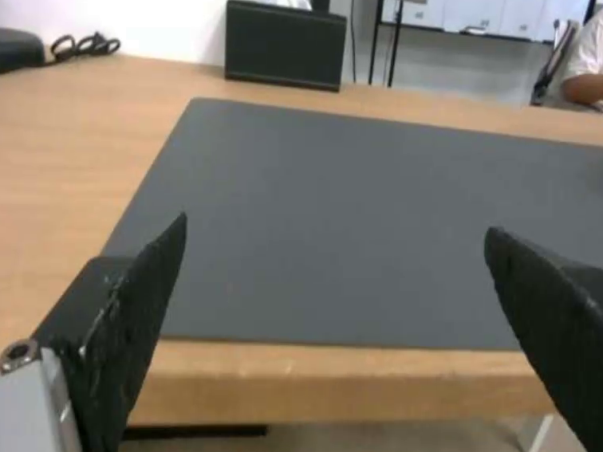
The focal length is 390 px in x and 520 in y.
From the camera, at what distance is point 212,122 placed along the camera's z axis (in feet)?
1.503

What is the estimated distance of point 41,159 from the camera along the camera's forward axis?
330mm

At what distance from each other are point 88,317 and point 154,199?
222 millimetres

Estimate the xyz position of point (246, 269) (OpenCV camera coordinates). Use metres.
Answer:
(-0.034, 0.020, 0.240)

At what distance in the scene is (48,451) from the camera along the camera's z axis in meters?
0.061

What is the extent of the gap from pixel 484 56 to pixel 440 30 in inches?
20.34

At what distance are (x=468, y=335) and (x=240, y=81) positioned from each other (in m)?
0.541

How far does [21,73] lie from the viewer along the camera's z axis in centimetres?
53.6

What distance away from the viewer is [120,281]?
3.63 inches

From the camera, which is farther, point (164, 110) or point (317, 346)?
point (164, 110)

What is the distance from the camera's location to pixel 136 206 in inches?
11.03

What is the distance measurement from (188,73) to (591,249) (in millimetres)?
595

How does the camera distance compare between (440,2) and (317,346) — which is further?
(440,2)

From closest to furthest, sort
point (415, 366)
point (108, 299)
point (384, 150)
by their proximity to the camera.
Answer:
point (108, 299) → point (415, 366) → point (384, 150)

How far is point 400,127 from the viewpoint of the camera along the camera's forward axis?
53.3 centimetres

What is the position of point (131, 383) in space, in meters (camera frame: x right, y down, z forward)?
(-0.042, 0.029, 0.094)

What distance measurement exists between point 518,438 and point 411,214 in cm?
118.6

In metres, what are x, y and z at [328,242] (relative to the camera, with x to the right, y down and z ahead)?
(0.019, 0.009, 0.276)

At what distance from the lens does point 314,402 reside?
18.8 cm

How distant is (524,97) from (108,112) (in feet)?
11.831

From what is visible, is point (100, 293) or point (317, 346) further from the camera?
point (317, 346)

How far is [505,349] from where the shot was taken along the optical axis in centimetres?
21.3

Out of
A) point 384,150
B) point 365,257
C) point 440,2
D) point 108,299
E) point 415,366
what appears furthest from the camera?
point 440,2
